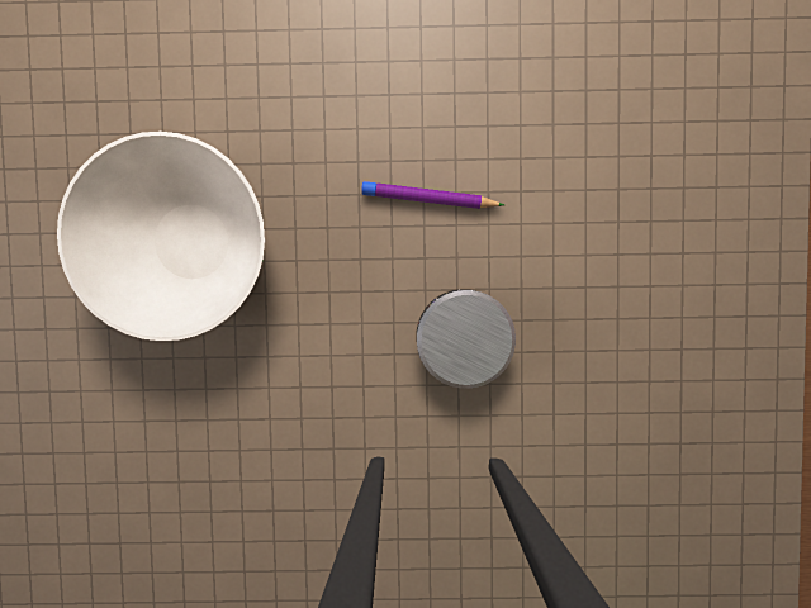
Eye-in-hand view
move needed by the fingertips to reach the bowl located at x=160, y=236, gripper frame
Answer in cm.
Left 22.8 centimetres, up 8.1 centimetres, forward 32.9 centimetres

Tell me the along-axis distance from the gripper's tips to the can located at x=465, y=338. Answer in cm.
About 29.2 centimetres

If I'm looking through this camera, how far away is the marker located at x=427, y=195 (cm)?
About 44.3 centimetres

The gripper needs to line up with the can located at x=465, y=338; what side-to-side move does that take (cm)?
Right 4.5 centimetres

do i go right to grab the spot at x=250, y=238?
No

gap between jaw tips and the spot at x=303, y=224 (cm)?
About 35.7 centimetres

